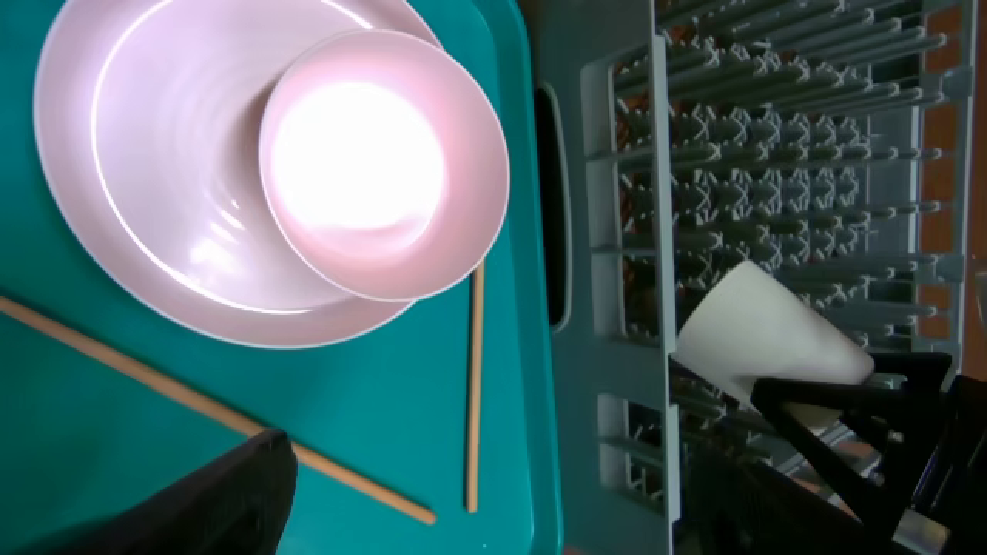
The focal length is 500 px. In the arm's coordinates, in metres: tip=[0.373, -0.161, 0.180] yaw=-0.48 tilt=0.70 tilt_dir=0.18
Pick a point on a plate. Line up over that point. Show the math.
Plate: at (162, 68)
Spot straight below the gripper: (292, 333)
Offset right in the image ≈ -0.049 m
Offset up in the image ≈ 0.116 m
Image right, in the arm's axes = (cos(yaw), sin(yaw)) = (cos(-0.48), sin(-0.48)) = (0.887, -0.462)
Image up, in the arm's axes = (-sin(yaw), cos(yaw)) = (0.462, 0.887)
Move = offset right × image right + offset up × image up = -0.049 × (0.887, -0.462) + 0.116 × (0.462, 0.887) = (0.010, 0.126) m
New position = tip + move = (0.373, -0.161) + (0.010, 0.126) = (0.383, -0.035) m
Distance to move = √(0.010² + 0.126²) = 0.126 m
Lined up before the move (within 0.02 m)? 0.126 ≥ 0.02, so no
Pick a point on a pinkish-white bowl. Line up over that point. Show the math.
Pinkish-white bowl: at (386, 168)
Spot straight below the gripper: (292, 333)
Offset right in the image ≈ 0.051 m
Offset up in the image ≈ 0.084 m
Image right, in the arm's axes = (cos(yaw), sin(yaw)) = (cos(-0.48), sin(-0.48)) = (0.887, -0.462)
Image up, in the arm's axes = (-sin(yaw), cos(yaw)) = (0.462, 0.887)
Move = offset right × image right + offset up × image up = 0.051 × (0.887, -0.462) + 0.084 × (0.462, 0.887) = (0.084, 0.051) m
New position = tip + move = (0.373, -0.161) + (0.084, 0.051) = (0.457, -0.110) m
Distance to move = √(0.084² + 0.051²) = 0.098 m
Lined up before the move (within 0.02 m)? 0.098 ≥ 0.02, so no
